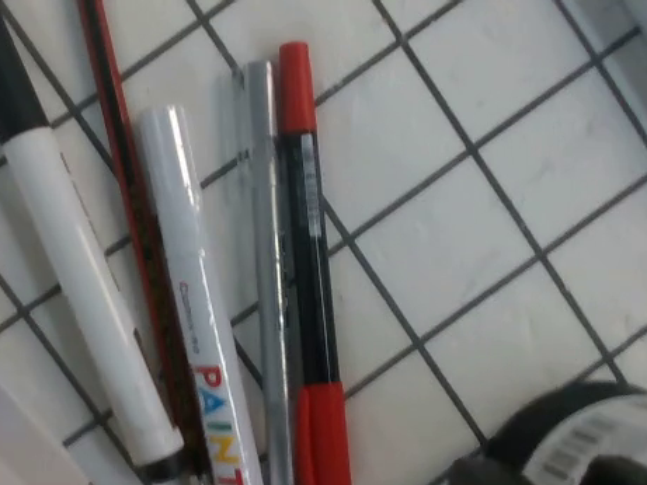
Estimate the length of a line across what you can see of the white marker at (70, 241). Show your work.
Real size: about 1.6 cm
Edges: (45, 252), (94, 232)
Size in pixels = sqrt((94 - 45)^2 + (252 - 232)^2) = 53 px
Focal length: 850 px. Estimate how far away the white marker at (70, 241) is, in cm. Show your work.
Distance from the camera = focal length * real size / size in pixels = 850 * 1.6 / 53 = 25.7 cm
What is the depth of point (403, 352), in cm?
26.8
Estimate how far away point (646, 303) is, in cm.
27.2
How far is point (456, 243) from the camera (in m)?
0.267
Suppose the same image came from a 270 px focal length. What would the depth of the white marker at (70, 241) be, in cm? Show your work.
Distance from the camera = focal length * real size / size in pixels = 270 * 1.6 / 53 = 8.2 cm
